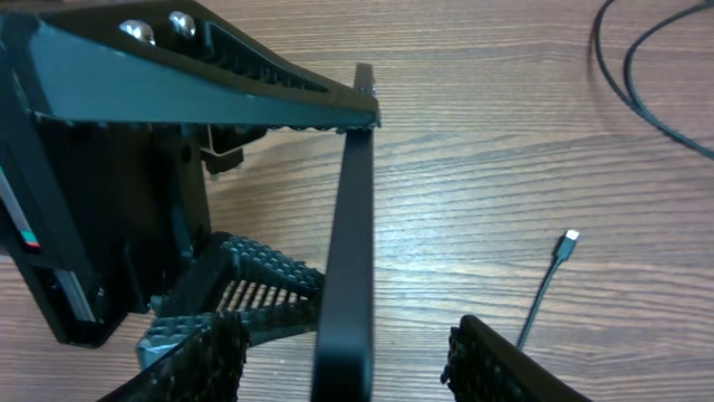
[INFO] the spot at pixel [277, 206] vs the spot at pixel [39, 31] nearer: the spot at pixel [39, 31]
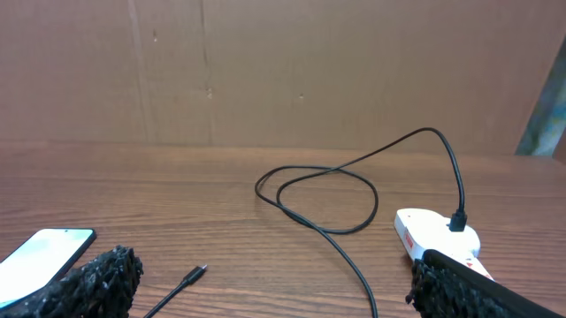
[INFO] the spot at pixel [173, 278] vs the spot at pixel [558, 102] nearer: the spot at pixel [173, 278]
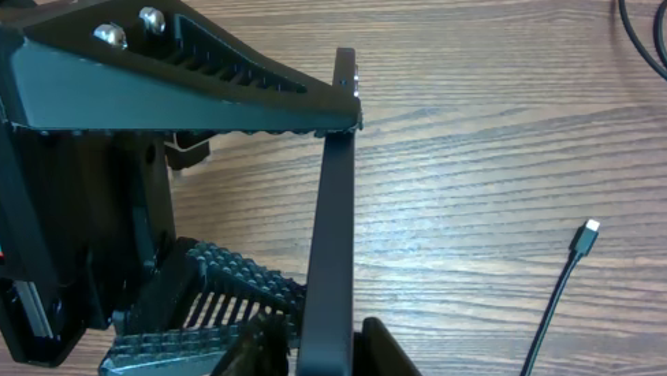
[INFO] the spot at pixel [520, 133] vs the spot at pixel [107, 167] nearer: the spot at pixel [107, 167]
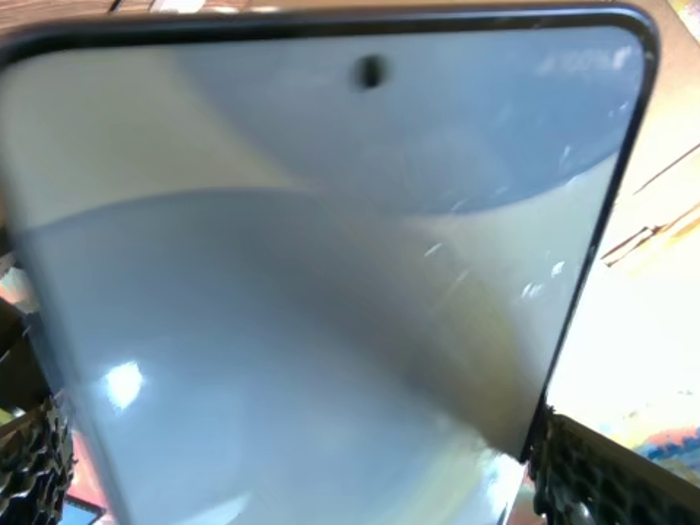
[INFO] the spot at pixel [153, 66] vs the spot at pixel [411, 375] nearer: the spot at pixel [153, 66]
